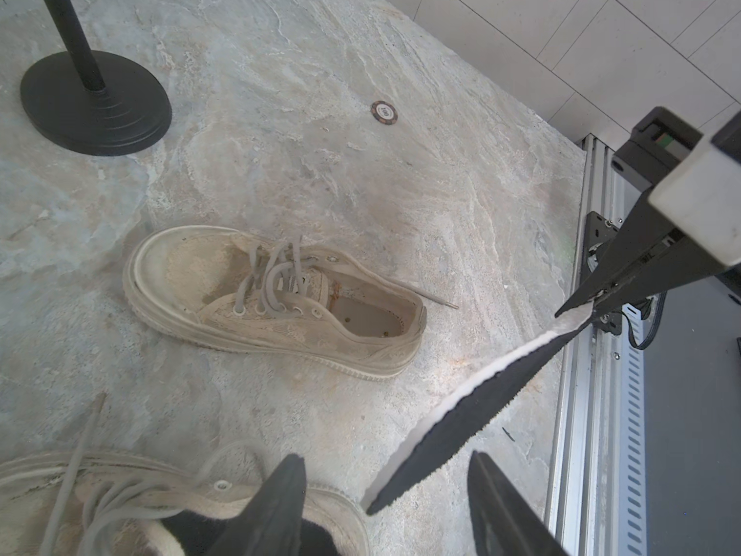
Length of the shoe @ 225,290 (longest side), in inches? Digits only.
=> 8.8
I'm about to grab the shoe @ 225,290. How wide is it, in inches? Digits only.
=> 3.2
